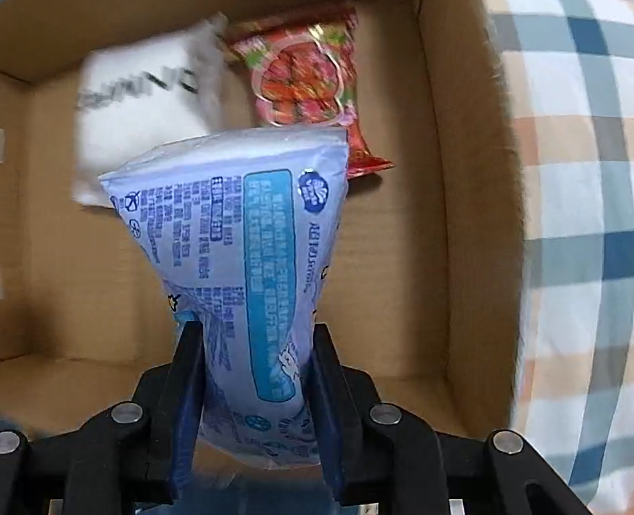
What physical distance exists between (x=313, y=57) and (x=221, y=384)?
194mm

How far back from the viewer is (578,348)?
247mm

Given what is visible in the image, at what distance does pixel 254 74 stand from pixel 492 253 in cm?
16.4

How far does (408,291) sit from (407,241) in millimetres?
31

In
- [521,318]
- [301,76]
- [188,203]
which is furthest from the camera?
[301,76]

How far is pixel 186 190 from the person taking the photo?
3.66 inches

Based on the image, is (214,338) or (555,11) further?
(555,11)

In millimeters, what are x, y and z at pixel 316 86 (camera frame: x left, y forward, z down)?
(-2, 220, -96)

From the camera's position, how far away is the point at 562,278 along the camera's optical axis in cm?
24.7

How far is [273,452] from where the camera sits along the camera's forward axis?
0.350ft

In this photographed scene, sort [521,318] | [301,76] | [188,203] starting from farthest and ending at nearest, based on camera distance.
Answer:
[301,76] > [521,318] > [188,203]

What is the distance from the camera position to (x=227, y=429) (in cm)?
10.6

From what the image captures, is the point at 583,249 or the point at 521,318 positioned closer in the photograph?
the point at 521,318

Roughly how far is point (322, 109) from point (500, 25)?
16.5 cm

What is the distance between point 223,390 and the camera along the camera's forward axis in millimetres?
100

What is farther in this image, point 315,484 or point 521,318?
point 315,484

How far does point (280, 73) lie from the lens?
0.728 ft

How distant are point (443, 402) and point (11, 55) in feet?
1.296

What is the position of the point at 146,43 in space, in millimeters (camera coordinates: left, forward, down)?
(107, 224, -140)

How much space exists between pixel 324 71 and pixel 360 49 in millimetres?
42

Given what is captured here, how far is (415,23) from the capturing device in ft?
0.770

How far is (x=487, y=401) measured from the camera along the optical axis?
165 mm

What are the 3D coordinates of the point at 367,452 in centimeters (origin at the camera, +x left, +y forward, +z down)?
(-1.1, 7.1, 3.7)
